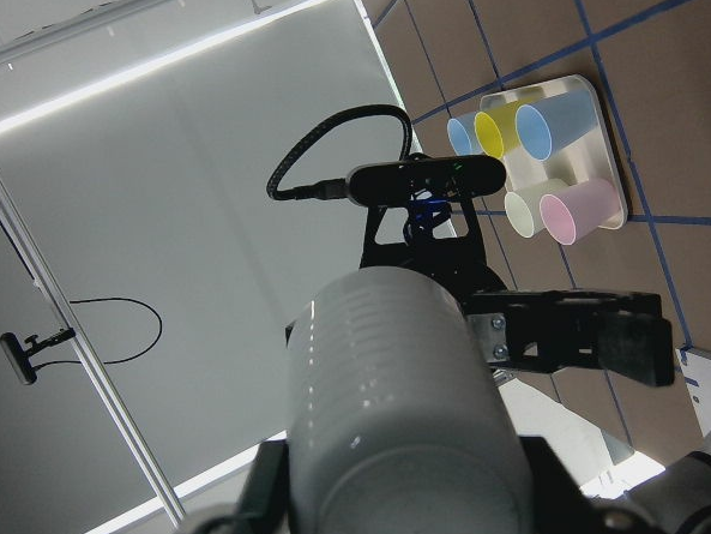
distance from the surface at [73, 90] to the cup seen at [577, 211] is roughly 58.9 inches
distance from the surface at [483, 309] to the surface at [425, 474] is roughly 5.2 inches
distance from the surface at [29, 478] to the surface at [193, 306] is roughly 32.7 inches
distance from the surface at [445, 353] to the surface at [324, 376] is roughly 1.3 inches
The distance between the lens and the surface at [445, 353] is 5.8 inches.
